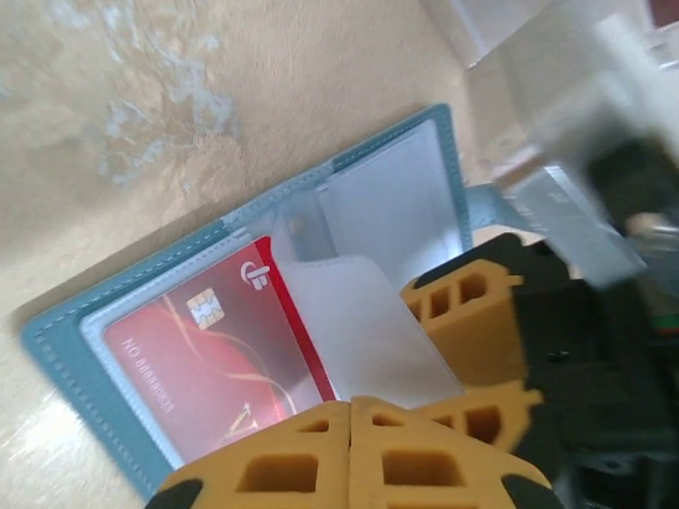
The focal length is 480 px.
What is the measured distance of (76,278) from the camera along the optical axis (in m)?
0.12

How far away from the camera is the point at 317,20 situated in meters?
0.15

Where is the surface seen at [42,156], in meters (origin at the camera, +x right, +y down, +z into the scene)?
(-0.071, -0.023, 0.114)

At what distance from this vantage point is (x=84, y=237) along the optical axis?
12.4cm

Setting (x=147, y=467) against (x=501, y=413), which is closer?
(x=501, y=413)

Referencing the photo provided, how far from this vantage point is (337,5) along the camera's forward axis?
153 millimetres

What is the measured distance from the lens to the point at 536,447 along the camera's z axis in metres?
0.10

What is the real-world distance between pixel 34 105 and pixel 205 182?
0.150 ft

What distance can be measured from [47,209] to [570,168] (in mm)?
115

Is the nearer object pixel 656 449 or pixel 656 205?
pixel 656 205

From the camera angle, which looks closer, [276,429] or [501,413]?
[276,429]

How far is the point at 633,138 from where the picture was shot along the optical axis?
0.205 ft

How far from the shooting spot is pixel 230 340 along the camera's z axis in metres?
0.15

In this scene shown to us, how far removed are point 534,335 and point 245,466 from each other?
8.5cm

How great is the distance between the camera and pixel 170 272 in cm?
13.4

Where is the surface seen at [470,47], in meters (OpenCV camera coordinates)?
(0.054, -0.085, 0.195)

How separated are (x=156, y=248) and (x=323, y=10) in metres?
0.09
